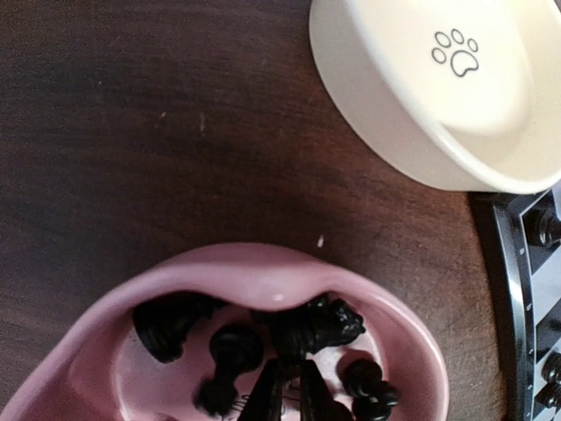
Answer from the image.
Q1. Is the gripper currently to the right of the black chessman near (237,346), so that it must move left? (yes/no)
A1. yes

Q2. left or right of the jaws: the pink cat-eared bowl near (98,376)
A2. left

